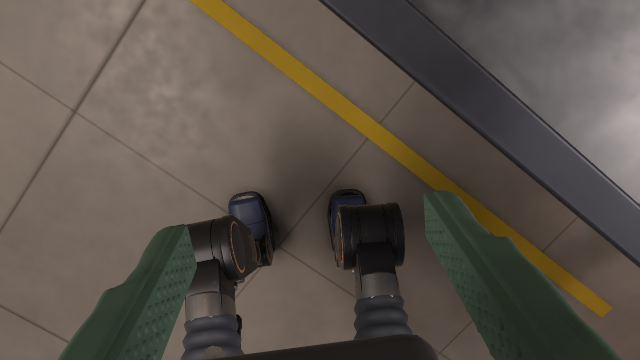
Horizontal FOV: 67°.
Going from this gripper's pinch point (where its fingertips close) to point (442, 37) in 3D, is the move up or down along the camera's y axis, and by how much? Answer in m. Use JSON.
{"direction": "up", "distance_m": 0.122}

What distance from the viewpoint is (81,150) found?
3.886 ft

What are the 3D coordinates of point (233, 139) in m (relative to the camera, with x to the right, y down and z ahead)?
(-0.214, -0.100, 1.192)

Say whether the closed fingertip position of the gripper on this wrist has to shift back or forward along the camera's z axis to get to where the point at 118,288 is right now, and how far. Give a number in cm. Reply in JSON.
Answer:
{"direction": "back", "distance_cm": 4.0}

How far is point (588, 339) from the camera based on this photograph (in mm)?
89

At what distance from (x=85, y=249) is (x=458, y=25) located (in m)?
1.200

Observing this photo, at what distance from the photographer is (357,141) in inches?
47.52

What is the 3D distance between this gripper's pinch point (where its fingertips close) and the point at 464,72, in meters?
0.246

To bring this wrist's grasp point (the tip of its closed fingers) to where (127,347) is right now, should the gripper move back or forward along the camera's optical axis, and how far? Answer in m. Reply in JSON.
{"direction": "back", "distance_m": 0.061}

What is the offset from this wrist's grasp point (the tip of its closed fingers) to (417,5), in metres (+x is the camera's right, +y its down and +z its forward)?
(0.078, -0.150, 0.197)

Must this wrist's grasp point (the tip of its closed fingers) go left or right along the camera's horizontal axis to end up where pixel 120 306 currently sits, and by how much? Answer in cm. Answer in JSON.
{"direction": "left", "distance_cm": 4.5}

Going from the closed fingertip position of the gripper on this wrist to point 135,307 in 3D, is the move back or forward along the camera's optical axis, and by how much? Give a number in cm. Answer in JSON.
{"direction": "back", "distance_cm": 4.8}

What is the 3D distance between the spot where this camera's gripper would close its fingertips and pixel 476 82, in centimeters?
25.1

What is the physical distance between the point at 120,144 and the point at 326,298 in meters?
0.684

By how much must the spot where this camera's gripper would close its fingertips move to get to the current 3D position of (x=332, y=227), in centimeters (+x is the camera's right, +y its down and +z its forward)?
(3.6, 10.2, 104.8)

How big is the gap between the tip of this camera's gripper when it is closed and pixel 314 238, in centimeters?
113.4

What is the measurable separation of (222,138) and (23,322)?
785 millimetres

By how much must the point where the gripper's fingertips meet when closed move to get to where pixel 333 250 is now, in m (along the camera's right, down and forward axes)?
(0.040, 0.171, 1.121)

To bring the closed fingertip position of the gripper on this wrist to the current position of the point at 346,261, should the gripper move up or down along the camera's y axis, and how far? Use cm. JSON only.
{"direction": "down", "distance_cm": 11.7}

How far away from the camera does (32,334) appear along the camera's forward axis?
1.356 meters
